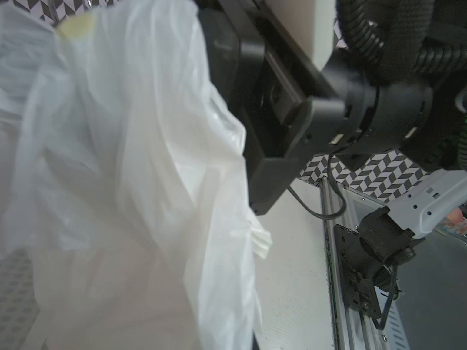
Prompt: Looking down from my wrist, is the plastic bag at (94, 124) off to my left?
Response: yes

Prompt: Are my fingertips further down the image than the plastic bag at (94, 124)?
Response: yes

